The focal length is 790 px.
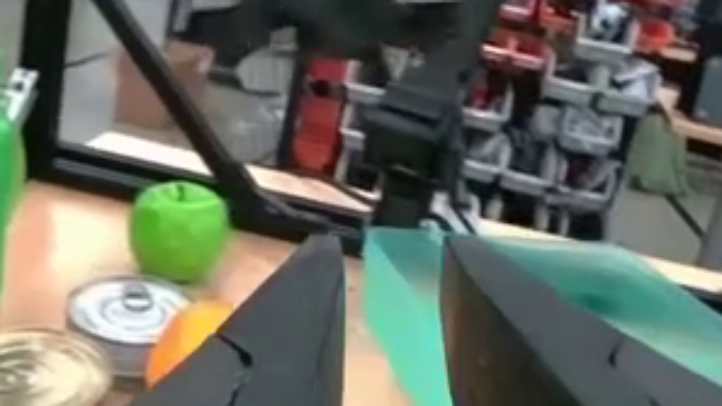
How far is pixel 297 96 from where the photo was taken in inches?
111.74

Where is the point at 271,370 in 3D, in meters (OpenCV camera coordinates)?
(-0.008, 0.014, 0.068)

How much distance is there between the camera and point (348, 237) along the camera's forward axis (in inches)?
29.36

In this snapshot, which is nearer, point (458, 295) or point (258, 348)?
point (258, 348)

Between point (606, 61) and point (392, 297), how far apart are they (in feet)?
5.784

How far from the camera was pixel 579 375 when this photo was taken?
0.226 feet

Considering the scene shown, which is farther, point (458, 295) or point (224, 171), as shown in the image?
point (224, 171)

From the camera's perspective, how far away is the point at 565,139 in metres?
2.301

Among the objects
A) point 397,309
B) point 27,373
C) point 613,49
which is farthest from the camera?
point 613,49

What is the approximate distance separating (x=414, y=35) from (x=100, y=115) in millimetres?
3294

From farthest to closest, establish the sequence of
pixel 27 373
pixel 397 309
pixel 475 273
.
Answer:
pixel 397 309 > pixel 27 373 > pixel 475 273

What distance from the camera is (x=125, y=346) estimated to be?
480 mm

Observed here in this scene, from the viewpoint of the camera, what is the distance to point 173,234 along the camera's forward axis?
59.6cm

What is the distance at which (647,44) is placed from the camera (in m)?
2.206

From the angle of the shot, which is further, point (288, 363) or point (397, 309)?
point (397, 309)

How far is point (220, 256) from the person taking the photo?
27.18 inches

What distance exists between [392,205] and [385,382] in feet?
0.652

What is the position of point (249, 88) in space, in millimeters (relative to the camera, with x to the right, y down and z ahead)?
(-452, -462, 3137)

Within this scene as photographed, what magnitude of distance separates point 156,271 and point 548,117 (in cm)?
185.6

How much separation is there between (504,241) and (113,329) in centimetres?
37.6

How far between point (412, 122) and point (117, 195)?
0.293 m

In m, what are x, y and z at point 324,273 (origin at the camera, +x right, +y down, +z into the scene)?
(-0.004, 0.008, 0.092)

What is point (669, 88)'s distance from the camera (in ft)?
7.663
